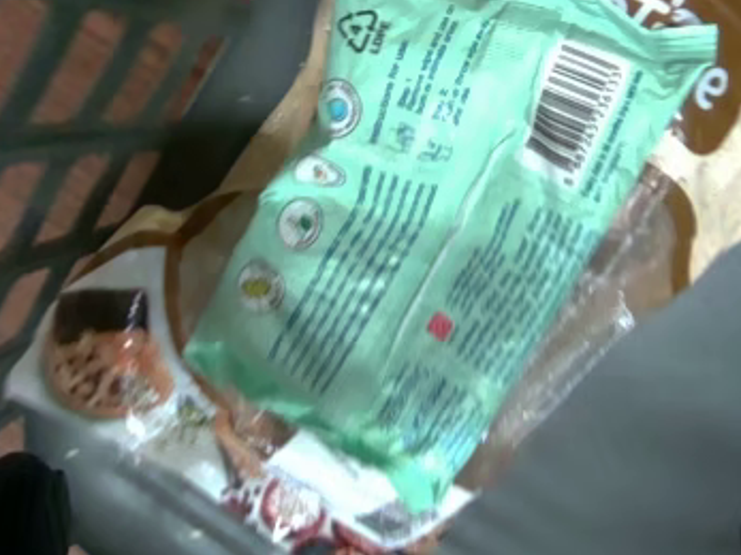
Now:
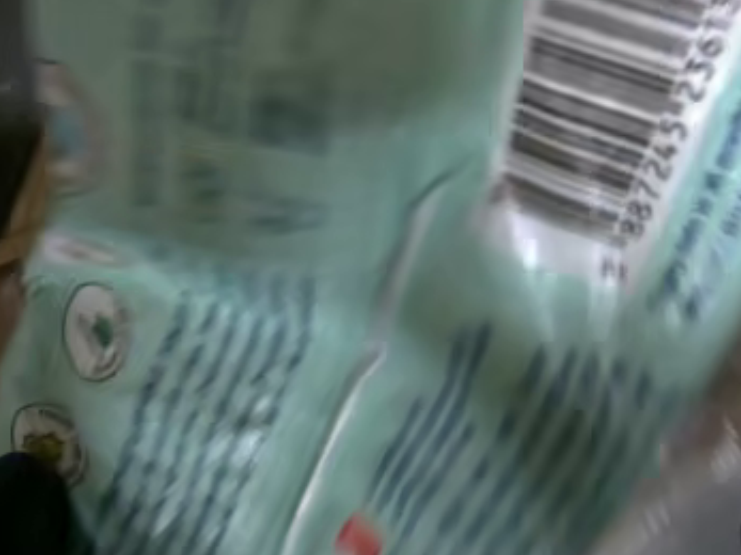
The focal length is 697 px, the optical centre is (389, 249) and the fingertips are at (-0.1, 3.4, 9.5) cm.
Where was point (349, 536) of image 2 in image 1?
[434, 323]
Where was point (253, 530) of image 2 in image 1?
[378, 329]
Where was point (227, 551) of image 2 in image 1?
[362, 343]
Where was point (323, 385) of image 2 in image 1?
[429, 246]
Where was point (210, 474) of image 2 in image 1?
[357, 300]
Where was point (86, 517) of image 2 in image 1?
[277, 328]
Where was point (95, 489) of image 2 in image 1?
[286, 311]
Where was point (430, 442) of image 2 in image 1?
[483, 265]
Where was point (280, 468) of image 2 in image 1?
[399, 293]
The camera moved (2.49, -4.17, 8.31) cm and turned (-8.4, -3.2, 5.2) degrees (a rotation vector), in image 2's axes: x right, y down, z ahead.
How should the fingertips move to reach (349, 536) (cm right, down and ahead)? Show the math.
Match in image 1: (434, 323)
Lens distortion: small
Corrected for the turn = (434, 323) rotated by (8.4, 3.2, -5.2) degrees = (475, 215)
Shift in y = 215 - 536 = -321 px
Pixels from centre = 215 - 249 = -34 px
Depth = (focal length * move down - pixels from centre * move ahead) / shift = (697 * (-4.17) - (-34) * 8.31) / (-321) = (-2906.49 - (-282.54)) / (-321) = -2623.95 / (-321) = 8.2 cm
Right of the camera = (x - centre x) * depth / focal length = (349 - 389) * 8.2 / 697 = -0.5 cm
Down from the camera = (y - centre y) * depth / focal length = (536 - 249) * 8.2 / 697 = 3.4 cm
From the fingertips = (right, down, depth) - fingertips = (-0.5, 3.4, 8.2) - (-0.1, 3.4, 9.5) = (-0.4, 0.0, -1.3) cm
Is that point where the fingertips would close? yes
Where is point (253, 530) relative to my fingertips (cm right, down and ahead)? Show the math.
Match in image 1: (378, 329)
Lens distortion: small
Corrected for the turn = (378, 329) rotated by (8.4, 3.2, -5.2) degrees = (420, 225)
Shift in y = 225 - 530 = -305 px
Pixels from centre = 225 - 249 = -24 px
Depth = (focal length * move down - pixels from centre * move ahead) / shift = (697 * (-4.17) - (-24) * 8.31) / (-305) = (-2906.49 - (-199.44)) / (-305) = -2707.05 / (-305) = 8.9 cm
Right of the camera = (x - centre x) * depth / focal length = (253 - 389) * 8.9 / 697 = -1.7 cm
Down from the camera = (y - centre y) * depth / focal length = (530 - 249) * 8.9 / 697 = 3.6 cm
From the fingertips = (right, down, depth) - fingertips = (-1.7, 3.6, 8.9) - (-0.1, 3.4, 9.5) = (-1.6, 0.2, -0.6) cm
Is that point where the fingertips would close? yes
